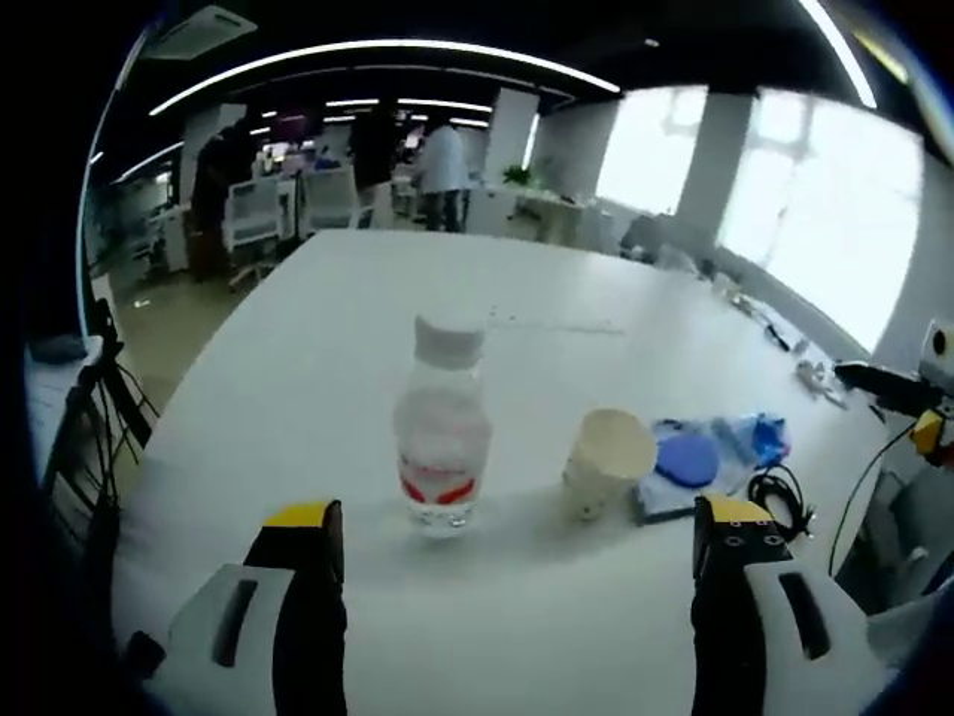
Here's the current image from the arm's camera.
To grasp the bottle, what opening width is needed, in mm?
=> 49 mm
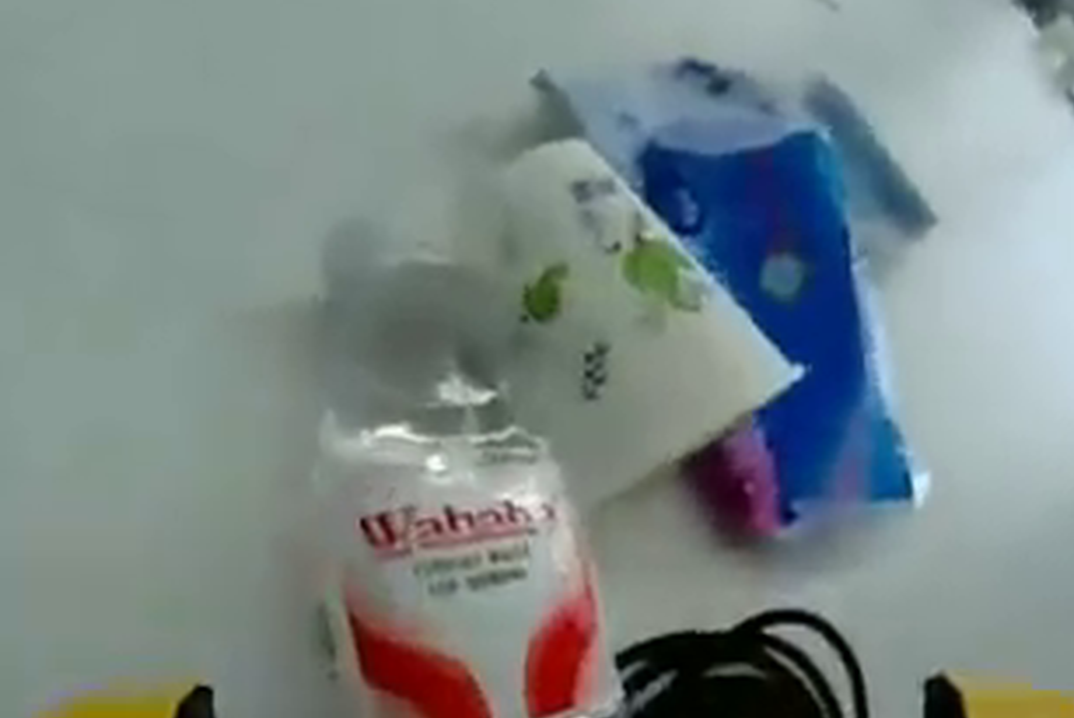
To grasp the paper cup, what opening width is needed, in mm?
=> 52 mm
